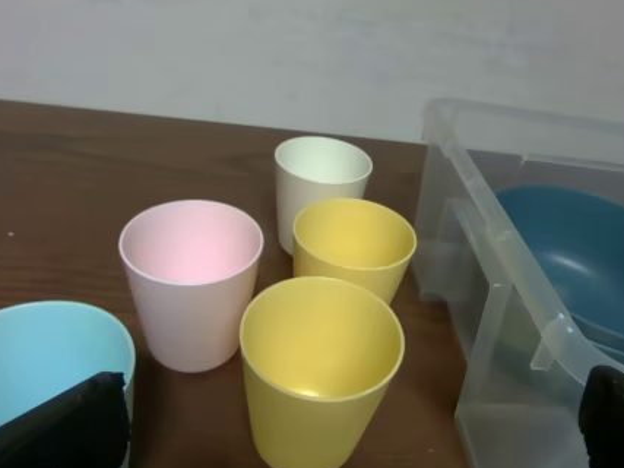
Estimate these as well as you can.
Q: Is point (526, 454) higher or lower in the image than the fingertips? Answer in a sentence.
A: In the image, point (526, 454) appears lower than the fingertips.
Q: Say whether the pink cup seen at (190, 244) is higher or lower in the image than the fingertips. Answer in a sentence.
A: In the image, the pink cup seen at (190, 244) appears higher than the fingertips.
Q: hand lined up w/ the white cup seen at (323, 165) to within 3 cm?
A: no
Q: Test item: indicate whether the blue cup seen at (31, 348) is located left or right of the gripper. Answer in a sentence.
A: In the photo, the blue cup seen at (31, 348) is found to the left of the gripper.
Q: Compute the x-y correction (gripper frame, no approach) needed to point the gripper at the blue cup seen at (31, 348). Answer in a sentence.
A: In the gripper's own frame, pointing the fingers straight at the blue cup seen at (31, 348) calls for a shift of 13.9 cm to the left and 6.8 cm down.
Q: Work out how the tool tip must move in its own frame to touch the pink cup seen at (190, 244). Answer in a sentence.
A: The fingertips will meet the pink cup seen at (190, 244) after a gripper-frame move of 9.6 cm to the left, 6.8 cm down and 18.9 cm forward.
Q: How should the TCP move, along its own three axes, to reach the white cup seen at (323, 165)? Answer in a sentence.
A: Measured from the fingertips in gripper coordinates, the white cup seen at (323, 165) lies 1.8 cm to the left, 5.5 cm down and 30.1 cm forward.
